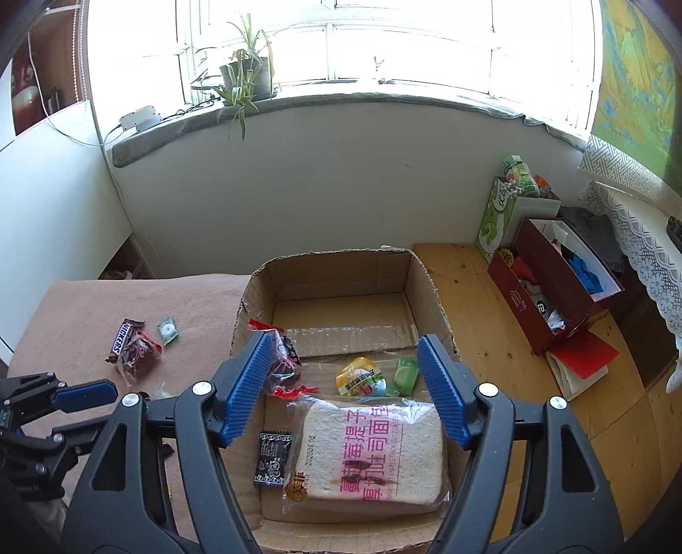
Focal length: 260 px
* **depth reading for the spot at (x=218, y=214):** 695 mm.
* **depth reading for the spot at (x=217, y=223):** 715 mm.
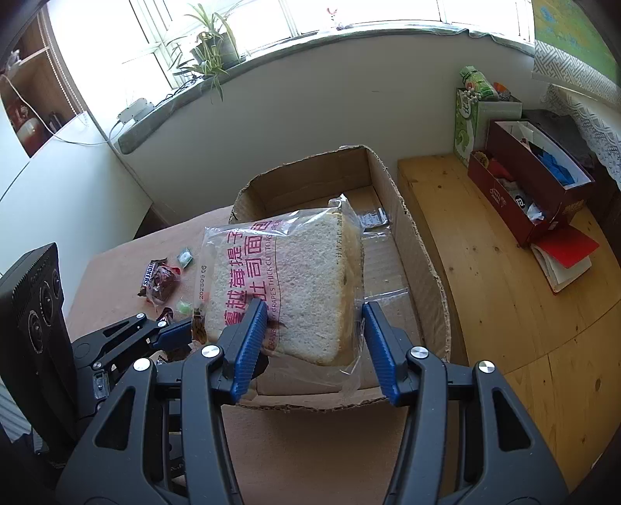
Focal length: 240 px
* **depth reading for the spot at (x=198, y=75):** 909 mm.
* **depth reading for the spot at (x=411, y=155):** 718 mm.
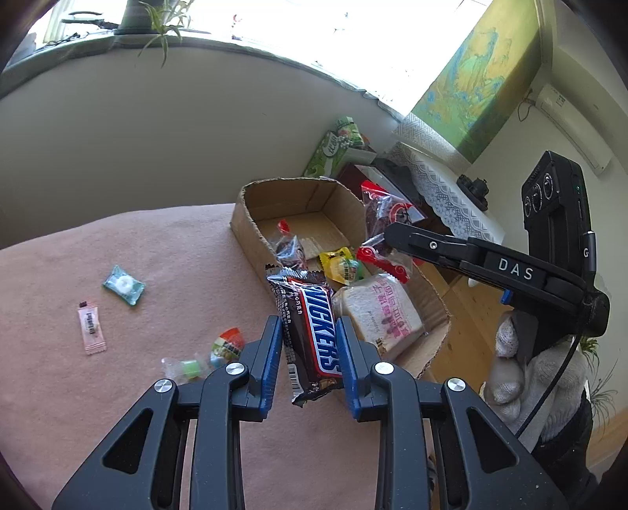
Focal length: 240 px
* **depth reading for the spot at (x=325, y=332):** 118 mm.
* **depth reading for the spot at (x=409, y=74):** 691 mm.
